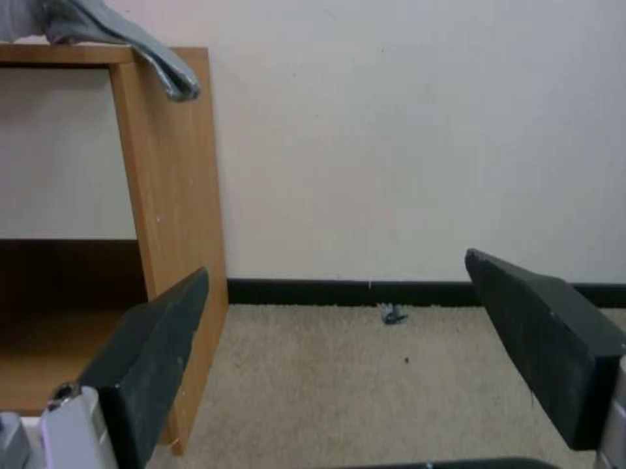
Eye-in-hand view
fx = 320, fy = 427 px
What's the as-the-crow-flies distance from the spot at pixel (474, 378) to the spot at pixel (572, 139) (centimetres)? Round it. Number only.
48
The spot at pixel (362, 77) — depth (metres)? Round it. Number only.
0.67
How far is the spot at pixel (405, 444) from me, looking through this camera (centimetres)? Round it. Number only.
55
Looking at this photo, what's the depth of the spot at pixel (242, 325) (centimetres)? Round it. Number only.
75
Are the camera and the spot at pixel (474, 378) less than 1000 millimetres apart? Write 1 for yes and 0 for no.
1
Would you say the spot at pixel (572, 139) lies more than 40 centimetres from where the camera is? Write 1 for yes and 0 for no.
1
